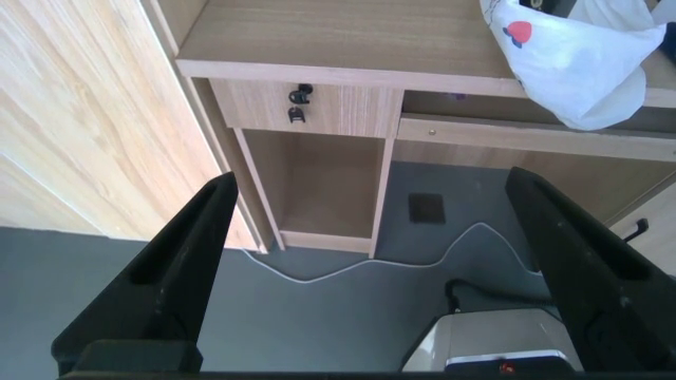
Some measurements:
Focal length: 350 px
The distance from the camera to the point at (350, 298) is 40 inches.
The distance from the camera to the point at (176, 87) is 21 inches.
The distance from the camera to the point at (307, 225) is 40 inches.
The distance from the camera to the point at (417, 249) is 44 inches.
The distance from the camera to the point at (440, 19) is 21 inches.
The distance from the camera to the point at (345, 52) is 20 inches.
